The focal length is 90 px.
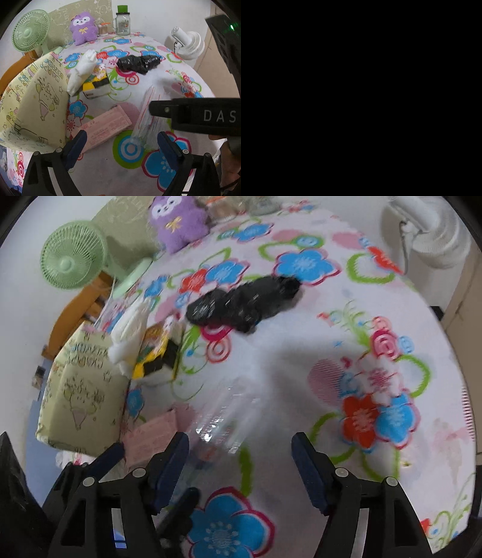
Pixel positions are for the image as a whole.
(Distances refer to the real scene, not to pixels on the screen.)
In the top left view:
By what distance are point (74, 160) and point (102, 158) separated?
2.10 inches

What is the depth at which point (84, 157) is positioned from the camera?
4.49 inches

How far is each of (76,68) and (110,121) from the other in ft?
0.33

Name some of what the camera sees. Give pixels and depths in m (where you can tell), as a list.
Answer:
- soft transparent pack [148,119]
- flowered cloth [96,169]: 0.105 m
- pink packet [105,129]: 0.130 m

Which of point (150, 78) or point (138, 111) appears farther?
point (150, 78)

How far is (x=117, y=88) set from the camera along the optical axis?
182 mm

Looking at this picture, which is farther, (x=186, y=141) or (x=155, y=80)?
(x=155, y=80)

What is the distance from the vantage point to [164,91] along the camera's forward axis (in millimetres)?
173

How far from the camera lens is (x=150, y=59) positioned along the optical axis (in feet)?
0.62

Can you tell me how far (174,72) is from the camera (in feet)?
0.69

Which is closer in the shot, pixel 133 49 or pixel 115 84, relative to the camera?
pixel 115 84

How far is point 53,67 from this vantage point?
0.386 ft

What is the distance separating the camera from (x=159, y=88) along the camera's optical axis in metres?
0.18

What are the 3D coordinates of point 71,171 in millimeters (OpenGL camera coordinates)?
(-76, -102, -99)

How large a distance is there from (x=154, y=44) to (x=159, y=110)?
14.18 inches

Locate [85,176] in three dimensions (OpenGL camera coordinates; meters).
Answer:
(-0.052, -0.103, -0.098)

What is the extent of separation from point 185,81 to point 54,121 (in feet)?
0.95

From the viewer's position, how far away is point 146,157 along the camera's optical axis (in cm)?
11.2
